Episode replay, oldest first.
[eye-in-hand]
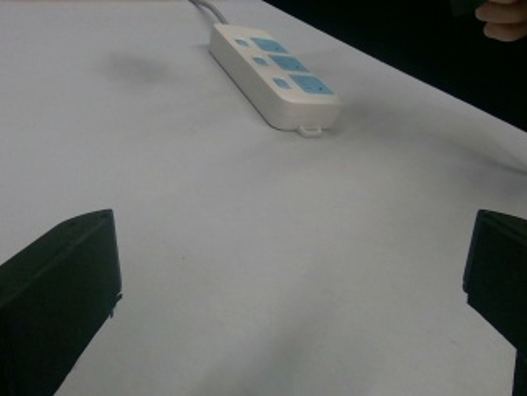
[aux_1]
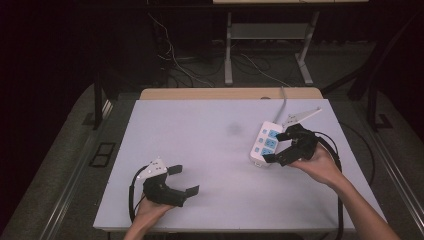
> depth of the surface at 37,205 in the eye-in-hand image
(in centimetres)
18.2
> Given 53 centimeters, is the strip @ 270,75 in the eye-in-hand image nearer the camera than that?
yes
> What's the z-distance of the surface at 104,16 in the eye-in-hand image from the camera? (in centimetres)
38.2
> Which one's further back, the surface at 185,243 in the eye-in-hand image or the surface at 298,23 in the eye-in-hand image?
surface at 298,23 in the eye-in-hand image
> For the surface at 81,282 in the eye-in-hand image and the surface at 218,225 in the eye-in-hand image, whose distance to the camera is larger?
surface at 218,225 in the eye-in-hand image
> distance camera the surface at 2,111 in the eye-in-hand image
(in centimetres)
22.7
